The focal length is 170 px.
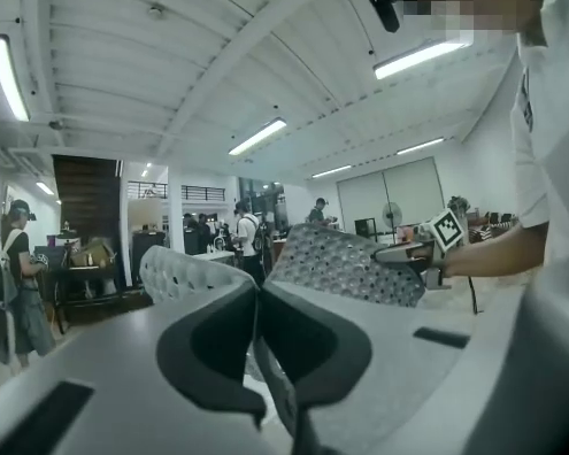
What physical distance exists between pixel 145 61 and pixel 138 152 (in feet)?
6.11

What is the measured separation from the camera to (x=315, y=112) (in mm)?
2311

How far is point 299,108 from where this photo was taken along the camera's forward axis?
2.17 m

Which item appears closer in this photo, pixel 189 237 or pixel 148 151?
pixel 148 151

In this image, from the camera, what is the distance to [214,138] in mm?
2572

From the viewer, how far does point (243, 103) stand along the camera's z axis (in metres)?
1.87

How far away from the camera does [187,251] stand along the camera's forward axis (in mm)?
3117

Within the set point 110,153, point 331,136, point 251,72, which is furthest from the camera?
point 331,136

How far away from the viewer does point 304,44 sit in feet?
3.67

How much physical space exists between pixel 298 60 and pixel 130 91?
75.28 inches

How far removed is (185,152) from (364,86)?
3249 mm

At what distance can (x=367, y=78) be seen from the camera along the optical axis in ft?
5.45

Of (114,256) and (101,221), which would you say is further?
(101,221)

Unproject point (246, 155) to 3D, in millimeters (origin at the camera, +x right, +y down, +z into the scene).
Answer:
(-813, -1574, 3509)

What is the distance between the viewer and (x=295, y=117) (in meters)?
2.40

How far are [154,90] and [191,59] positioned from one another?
0.62 meters

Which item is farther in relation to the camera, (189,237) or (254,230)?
(189,237)

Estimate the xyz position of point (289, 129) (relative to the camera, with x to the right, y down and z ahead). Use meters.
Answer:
(0.119, -1.690, 2.710)

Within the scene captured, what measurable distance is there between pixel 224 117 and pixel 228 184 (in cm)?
302.6

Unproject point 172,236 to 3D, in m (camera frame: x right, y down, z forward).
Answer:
(-1.935, 0.206, 2.678)

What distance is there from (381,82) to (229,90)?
6.592 ft

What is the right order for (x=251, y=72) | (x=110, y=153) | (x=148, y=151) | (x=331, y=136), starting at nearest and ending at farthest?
(x=251, y=72), (x=110, y=153), (x=148, y=151), (x=331, y=136)

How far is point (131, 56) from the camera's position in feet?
2.33
